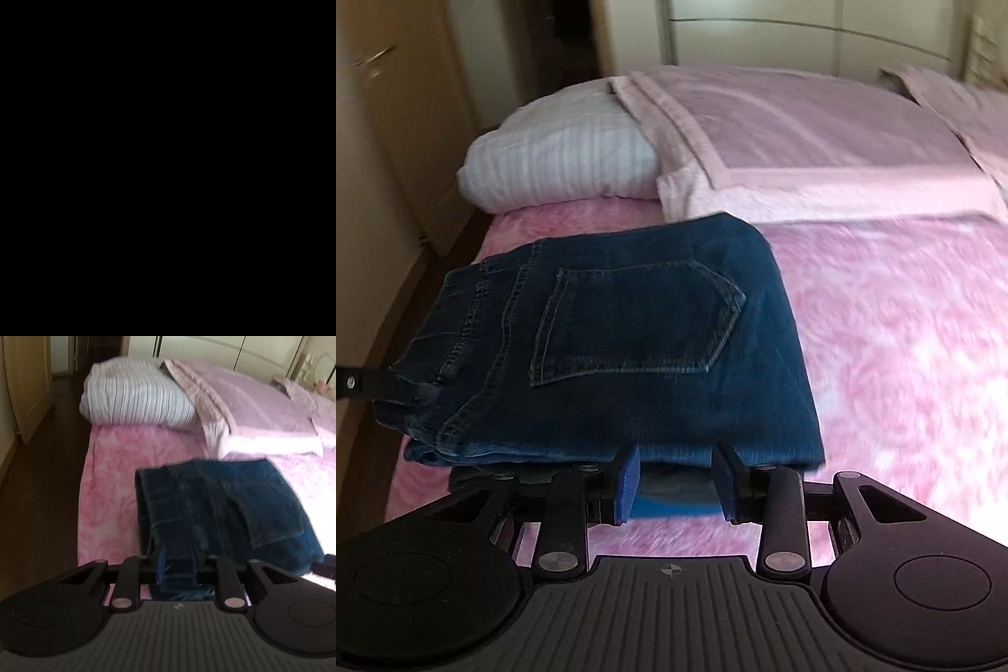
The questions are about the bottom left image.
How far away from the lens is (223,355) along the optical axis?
1537 mm

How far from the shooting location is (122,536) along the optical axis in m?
0.34

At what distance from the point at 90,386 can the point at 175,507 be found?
17.77 inches

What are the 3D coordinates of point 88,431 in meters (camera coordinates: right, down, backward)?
(-0.616, -0.547, -1.327)

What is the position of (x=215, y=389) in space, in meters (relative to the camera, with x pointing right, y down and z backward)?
(0.141, -0.352, -0.507)

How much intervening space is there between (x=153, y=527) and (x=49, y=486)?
3.447 ft

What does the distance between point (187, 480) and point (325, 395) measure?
2264 mm

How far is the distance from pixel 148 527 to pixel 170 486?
0.205ft

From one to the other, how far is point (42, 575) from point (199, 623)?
945mm

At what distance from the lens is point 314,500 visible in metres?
0.55

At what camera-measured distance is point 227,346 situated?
144.7cm

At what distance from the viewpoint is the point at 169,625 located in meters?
0.05

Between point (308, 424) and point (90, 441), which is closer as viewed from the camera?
point (90, 441)

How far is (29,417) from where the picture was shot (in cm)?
111.4

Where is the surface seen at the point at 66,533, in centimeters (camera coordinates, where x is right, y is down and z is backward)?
(-50.5, 14.5, -86.8)

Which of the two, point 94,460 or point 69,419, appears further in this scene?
point 69,419

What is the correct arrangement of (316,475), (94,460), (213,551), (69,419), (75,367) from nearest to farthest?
(213,551)
(94,460)
(316,475)
(69,419)
(75,367)

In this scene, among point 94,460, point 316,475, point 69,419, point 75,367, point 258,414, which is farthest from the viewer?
point 75,367

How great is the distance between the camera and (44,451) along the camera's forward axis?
1153 millimetres

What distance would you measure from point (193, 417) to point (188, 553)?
47.2 centimetres

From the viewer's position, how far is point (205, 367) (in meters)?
0.58

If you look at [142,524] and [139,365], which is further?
[139,365]

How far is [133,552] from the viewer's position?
0.33m
